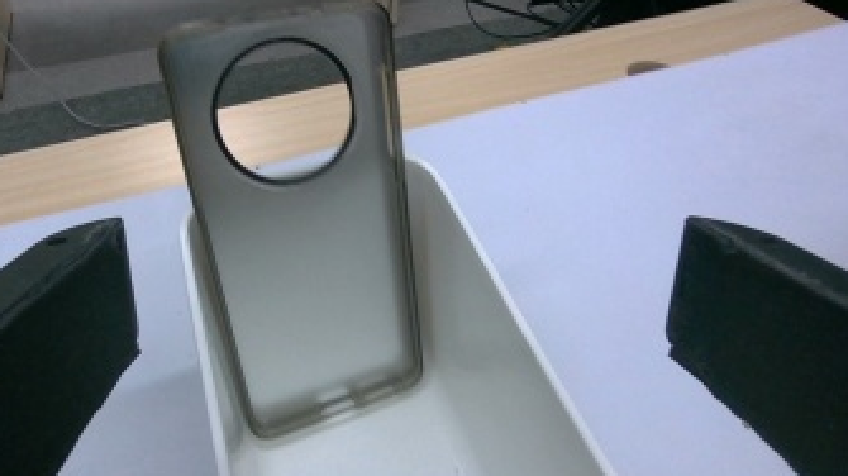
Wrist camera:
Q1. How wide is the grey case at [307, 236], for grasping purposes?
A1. 7.7 centimetres

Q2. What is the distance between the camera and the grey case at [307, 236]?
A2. 21.1 centimetres

